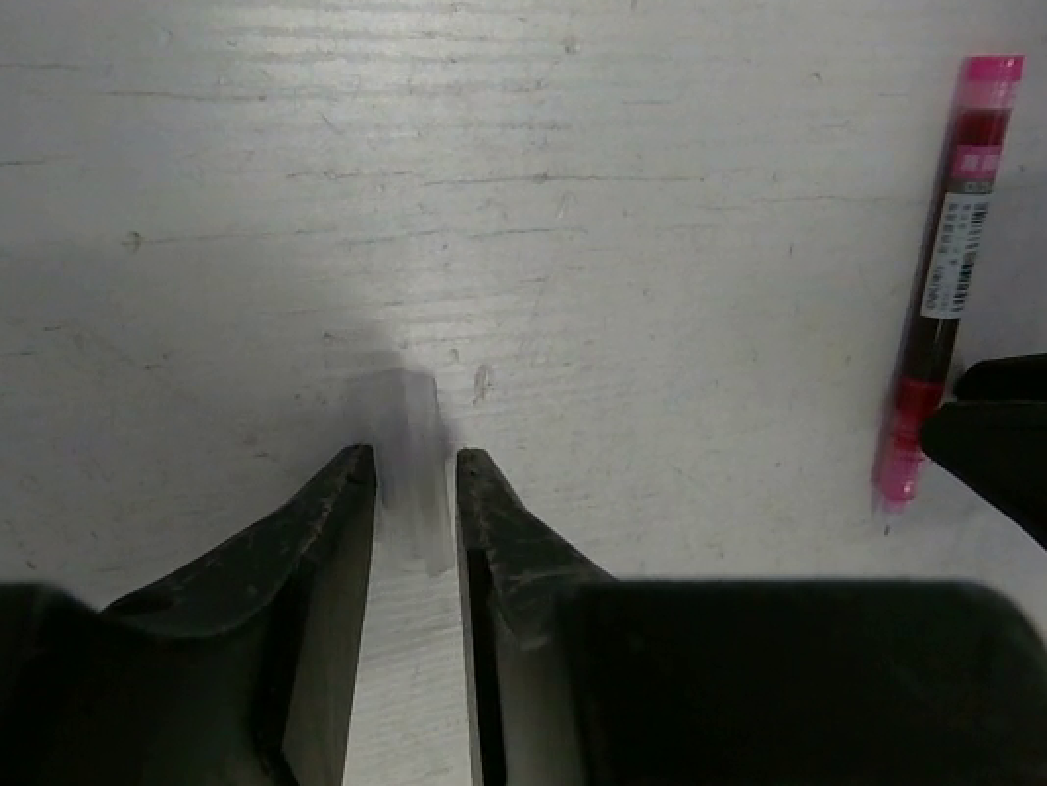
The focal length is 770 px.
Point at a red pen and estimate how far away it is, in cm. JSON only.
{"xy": [989, 77], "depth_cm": 16.5}
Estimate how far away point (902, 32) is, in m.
0.158
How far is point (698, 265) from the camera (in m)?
0.162
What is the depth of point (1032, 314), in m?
0.206
